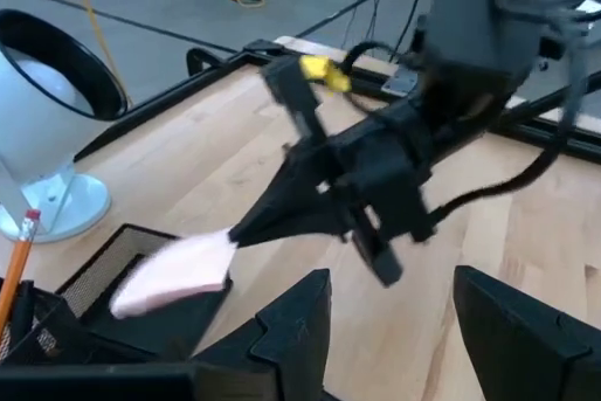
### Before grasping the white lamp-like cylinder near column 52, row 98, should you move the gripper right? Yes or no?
No.

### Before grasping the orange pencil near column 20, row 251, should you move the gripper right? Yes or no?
No.

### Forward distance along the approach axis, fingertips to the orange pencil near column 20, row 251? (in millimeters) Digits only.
109

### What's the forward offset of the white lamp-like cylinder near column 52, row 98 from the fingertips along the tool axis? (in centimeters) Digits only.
20.9

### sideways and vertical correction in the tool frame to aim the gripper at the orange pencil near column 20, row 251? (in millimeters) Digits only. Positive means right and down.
[-214, 45]

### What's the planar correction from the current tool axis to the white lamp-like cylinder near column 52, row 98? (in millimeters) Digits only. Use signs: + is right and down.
[-249, -40]

